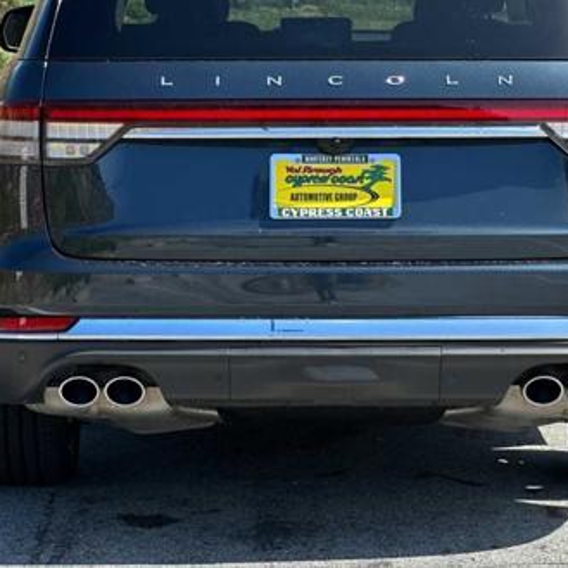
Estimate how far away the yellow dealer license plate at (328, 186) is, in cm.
548.0
